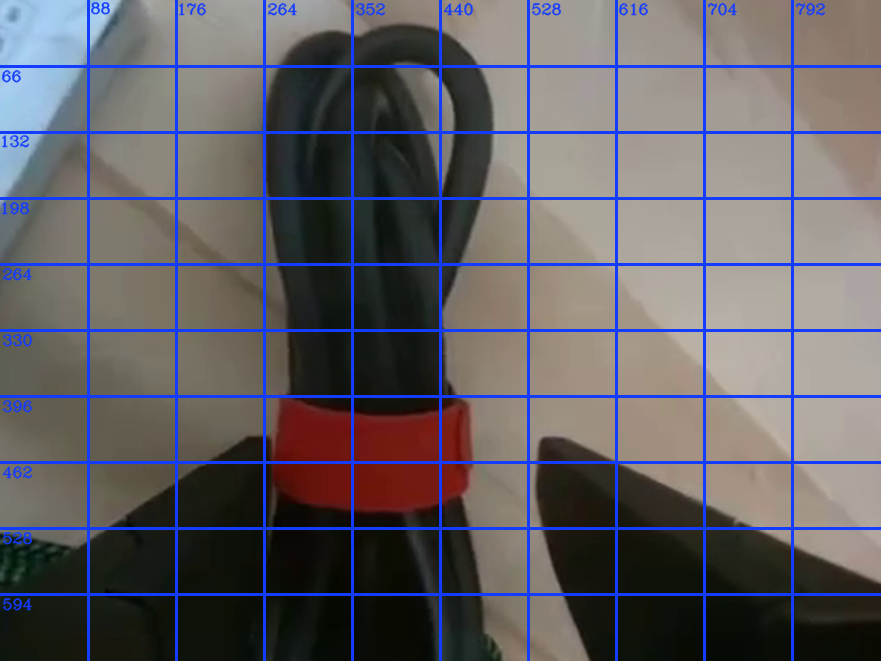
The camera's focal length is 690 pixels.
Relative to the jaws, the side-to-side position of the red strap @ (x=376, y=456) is 0.6 centimetres to the left.
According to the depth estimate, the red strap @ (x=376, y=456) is 9.3 centimetres from the camera.
